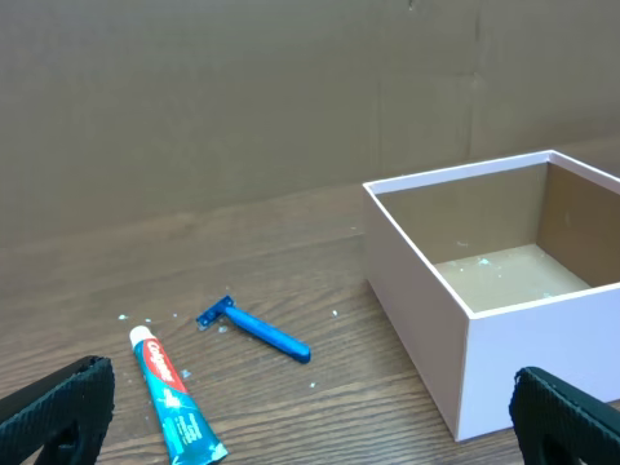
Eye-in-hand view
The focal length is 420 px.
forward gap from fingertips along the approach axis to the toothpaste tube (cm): 11
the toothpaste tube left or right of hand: left
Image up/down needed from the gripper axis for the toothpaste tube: down
